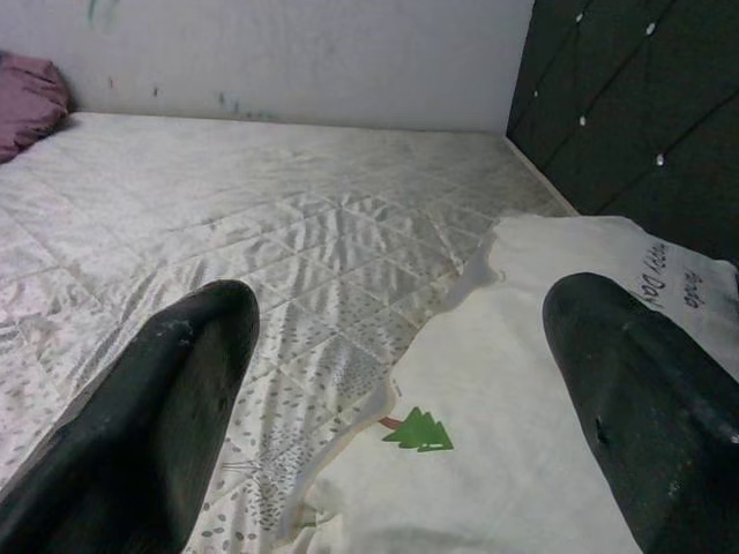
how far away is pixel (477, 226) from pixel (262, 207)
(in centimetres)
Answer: 39.9
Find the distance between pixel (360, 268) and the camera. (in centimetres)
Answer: 72.3
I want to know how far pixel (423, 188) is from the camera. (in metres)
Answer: 0.988
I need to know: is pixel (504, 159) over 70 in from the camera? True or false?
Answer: False
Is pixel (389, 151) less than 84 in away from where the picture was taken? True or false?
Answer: True
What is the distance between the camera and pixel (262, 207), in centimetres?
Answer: 87.0
